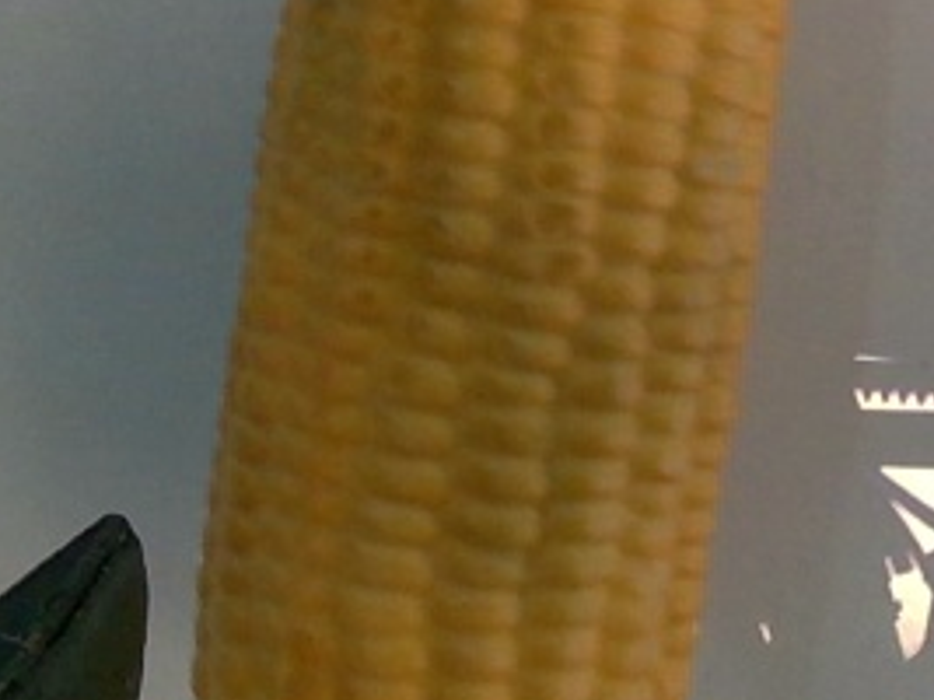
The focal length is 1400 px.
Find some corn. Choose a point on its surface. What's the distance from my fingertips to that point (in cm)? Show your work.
Where the fingertips would meet: pixel (711, 578), depth ≈ 10.0 cm
Corn: pixel (526, 47), depth ≈ 11.8 cm
Ahead = object depth - fingertip depth = 11.8 - 10.0 = 1.8 cm
Right of the fingertips ≈ -1.4 cm
Down from the fingertips ≈ -4.1 cm
Total distance = √(ahead² + right² + down²) = √(1.8² + (-1.4)² + (-4.1)²) = 4.7 cm
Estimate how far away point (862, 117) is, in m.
0.171
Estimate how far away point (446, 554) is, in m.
0.119
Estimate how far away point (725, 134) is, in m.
0.124
